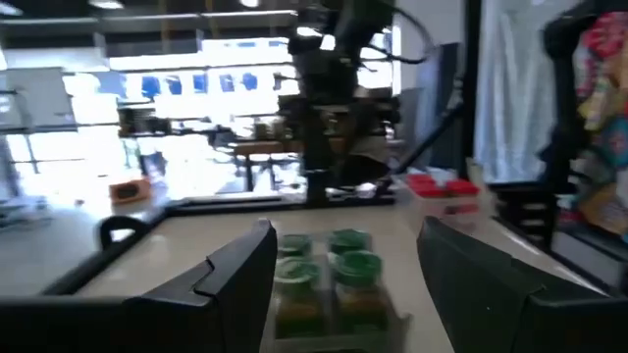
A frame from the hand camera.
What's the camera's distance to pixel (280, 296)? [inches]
Roughly 10.9 inches.
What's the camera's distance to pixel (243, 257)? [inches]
Roughly 3.0 inches.
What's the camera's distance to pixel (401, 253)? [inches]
Roughly 21.3 inches.
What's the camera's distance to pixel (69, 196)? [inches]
Roughly 134.3 inches.
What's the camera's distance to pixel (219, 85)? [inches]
Roughly 139.1 inches.
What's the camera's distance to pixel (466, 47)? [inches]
Roughly 26.9 inches.
